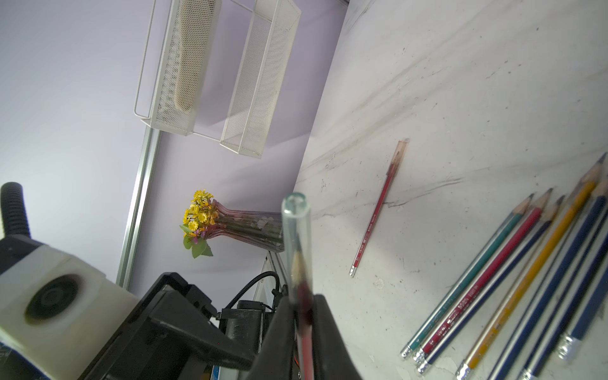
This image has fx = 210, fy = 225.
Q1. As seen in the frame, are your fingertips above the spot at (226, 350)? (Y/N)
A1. Y

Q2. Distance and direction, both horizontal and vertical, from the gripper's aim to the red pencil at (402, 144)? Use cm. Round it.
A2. Right: 14 cm, then up: 0 cm

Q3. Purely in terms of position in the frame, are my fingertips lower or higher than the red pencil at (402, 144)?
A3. Lower

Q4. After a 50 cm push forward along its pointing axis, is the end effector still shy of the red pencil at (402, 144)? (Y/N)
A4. N

